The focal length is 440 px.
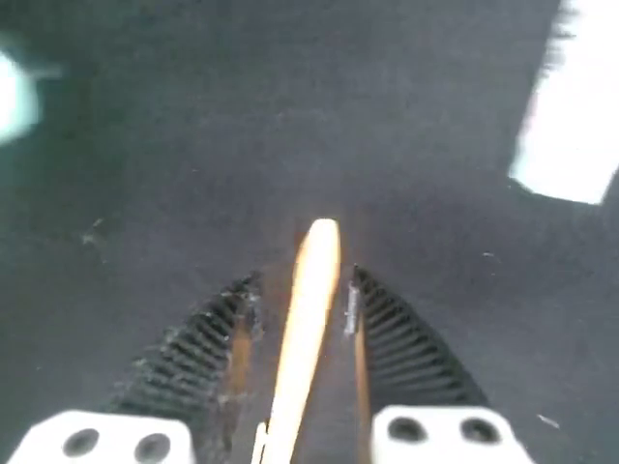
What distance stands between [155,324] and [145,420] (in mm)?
79

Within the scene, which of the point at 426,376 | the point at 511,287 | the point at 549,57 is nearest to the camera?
the point at 426,376

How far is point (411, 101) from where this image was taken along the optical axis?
0.120 meters

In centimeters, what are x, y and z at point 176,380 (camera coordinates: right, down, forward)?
(-2.6, 3.1, 9.0)

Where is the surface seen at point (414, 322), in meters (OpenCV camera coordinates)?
(0.026, 0.023, 0.105)

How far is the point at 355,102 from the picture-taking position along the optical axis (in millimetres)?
120

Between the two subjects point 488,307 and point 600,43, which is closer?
point 600,43

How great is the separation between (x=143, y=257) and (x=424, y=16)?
108mm

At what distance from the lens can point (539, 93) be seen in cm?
11.7

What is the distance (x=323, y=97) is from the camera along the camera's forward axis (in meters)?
0.120

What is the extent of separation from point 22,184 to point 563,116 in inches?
6.16

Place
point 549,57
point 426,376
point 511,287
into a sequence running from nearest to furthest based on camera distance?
1. point 426,376
2. point 549,57
3. point 511,287

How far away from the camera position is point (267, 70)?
4.63 inches

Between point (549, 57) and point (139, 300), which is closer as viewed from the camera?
point (549, 57)

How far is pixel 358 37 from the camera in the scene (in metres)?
0.114

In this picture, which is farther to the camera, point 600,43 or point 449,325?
point 449,325

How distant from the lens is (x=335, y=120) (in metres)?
0.123

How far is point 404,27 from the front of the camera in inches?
4.43

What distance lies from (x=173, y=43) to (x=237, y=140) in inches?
1.16

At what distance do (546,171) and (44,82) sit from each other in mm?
142

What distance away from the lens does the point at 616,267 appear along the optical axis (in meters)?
0.139

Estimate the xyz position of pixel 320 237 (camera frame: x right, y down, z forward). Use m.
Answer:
(0.005, 0.003, 0.133)
